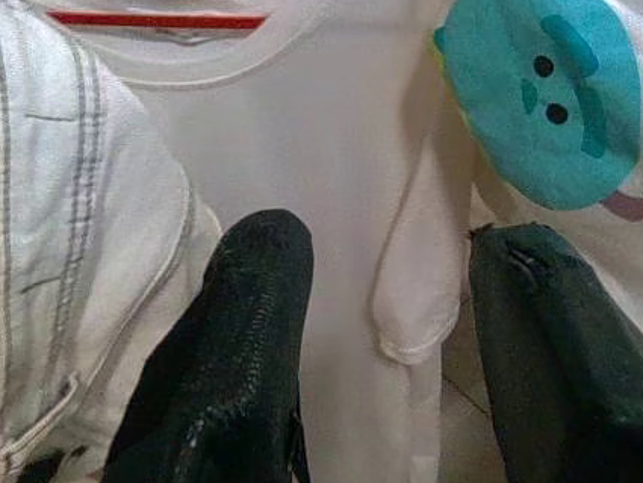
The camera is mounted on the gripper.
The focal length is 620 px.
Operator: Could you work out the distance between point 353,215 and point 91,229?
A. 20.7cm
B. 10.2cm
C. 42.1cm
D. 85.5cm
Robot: A
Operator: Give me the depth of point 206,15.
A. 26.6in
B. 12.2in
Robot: B
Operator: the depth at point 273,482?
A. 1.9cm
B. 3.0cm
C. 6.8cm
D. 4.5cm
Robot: C
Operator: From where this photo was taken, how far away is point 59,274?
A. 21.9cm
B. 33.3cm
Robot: A
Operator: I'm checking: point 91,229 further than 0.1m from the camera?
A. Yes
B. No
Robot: A
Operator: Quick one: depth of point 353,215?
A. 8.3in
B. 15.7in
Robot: B
